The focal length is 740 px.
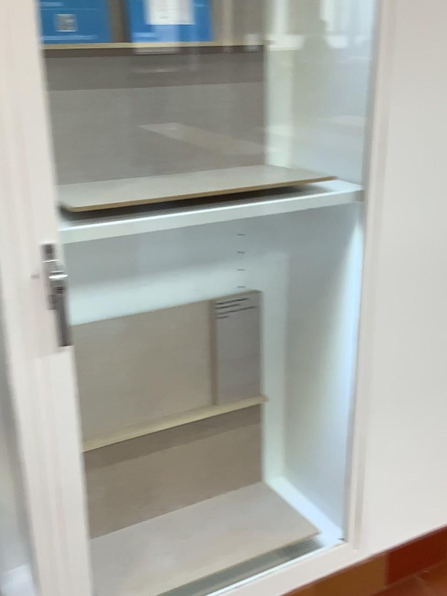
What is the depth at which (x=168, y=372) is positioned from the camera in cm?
199

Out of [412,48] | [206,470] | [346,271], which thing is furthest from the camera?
[206,470]

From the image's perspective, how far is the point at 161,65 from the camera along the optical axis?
67.2 inches

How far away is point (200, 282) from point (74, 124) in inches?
21.1

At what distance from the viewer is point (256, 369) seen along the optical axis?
84.7 inches

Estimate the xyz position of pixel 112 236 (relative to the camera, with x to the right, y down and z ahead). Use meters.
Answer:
(-0.22, -0.12, 1.49)

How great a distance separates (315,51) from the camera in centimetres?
184

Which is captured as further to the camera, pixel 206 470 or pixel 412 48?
pixel 206 470

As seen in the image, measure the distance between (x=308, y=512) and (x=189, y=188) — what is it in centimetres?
99

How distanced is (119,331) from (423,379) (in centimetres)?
81

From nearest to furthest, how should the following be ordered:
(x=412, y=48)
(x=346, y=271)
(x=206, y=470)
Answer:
(x=412, y=48)
(x=346, y=271)
(x=206, y=470)

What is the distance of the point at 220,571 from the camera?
1.88m

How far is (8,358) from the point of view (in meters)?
1.47

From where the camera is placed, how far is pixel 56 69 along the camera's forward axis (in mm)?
1605

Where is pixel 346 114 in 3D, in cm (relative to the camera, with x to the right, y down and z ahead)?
(30, -45, 182)

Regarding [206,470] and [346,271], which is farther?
[206,470]

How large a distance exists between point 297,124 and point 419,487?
1078 millimetres

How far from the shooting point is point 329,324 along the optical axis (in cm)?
202

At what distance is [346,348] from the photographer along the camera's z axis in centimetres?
185

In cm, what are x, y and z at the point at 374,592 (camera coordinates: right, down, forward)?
(42, 83, 205)

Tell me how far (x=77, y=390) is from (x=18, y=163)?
648mm

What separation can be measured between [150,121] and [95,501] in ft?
3.22
